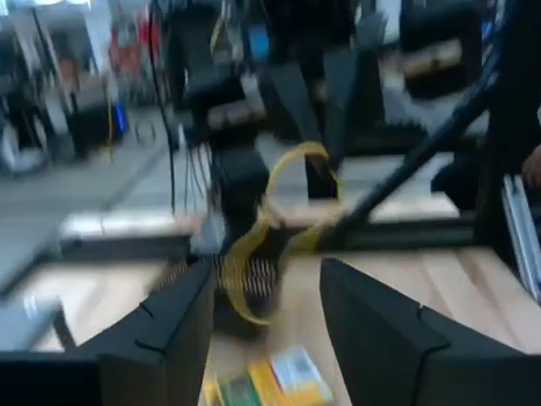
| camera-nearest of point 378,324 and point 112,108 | point 378,324 |
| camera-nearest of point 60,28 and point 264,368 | point 264,368 |
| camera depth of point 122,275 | 57.7 centimetres |
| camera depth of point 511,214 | 50.4 centimetres |
